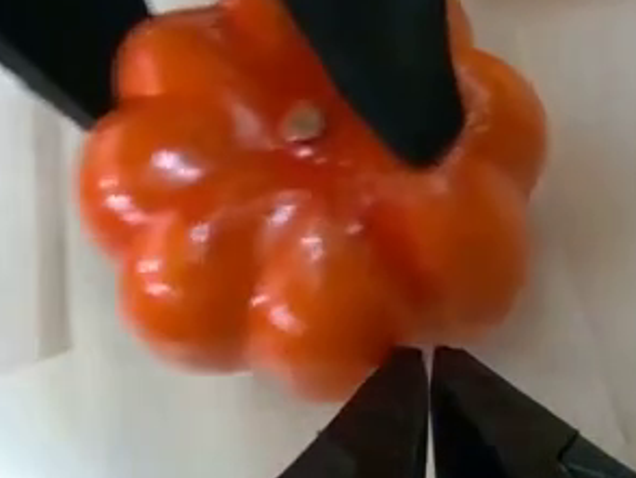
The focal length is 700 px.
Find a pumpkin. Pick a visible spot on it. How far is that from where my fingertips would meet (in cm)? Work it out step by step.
Where the fingertips would meet: pixel (428, 375), depth ≈ 11.0 cm
Pumpkin: pixel (306, 254), depth ≈ 10.0 cm
Forward = object depth - fingertip depth = 10.0 - 11.0 = -1.0 cm
Right of the fingertips ≈ -1.8 cm
Down from the fingertips ≈ -1.9 cm
Straight-line distance = √(forward² + right² + down²) = √((-1.0)² + (-1.8)² + (-1.9)²) = 2.8 cm
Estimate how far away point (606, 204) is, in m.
0.14
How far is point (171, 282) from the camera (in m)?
0.10
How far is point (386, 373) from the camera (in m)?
0.09
